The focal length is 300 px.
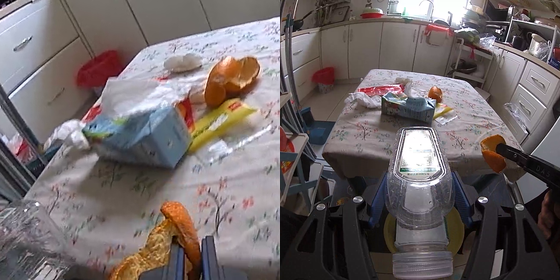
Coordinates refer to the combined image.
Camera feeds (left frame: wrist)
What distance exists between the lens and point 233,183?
0.232 meters

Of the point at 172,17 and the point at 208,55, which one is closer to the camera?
the point at 208,55

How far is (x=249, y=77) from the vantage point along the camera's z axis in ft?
1.129

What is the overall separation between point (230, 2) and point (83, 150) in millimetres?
1179

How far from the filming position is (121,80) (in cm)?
31.6

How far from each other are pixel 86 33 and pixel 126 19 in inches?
11.38

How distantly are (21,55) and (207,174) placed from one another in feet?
4.522

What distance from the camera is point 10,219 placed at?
173mm

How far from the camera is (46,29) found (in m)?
1.508

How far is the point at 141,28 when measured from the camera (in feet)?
5.069

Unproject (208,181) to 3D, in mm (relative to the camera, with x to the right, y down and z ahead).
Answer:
(58, 35, 249)

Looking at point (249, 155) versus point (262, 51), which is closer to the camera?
point (249, 155)

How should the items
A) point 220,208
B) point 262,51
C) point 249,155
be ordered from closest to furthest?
point 220,208, point 249,155, point 262,51

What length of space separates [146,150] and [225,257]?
127mm

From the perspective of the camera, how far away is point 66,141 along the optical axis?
0.403m

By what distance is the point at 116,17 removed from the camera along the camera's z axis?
1.556m

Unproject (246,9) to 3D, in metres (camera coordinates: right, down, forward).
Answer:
(0.467, -0.617, 1.248)

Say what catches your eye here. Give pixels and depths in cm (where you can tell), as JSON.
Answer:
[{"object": "yellow wrapper", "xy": [223, 121], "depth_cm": 29.2}, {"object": "carton", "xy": [145, 138], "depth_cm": 26.9}, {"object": "peel", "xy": [164, 251]}, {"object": "bottle", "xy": [7, 271], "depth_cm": 15.5}]
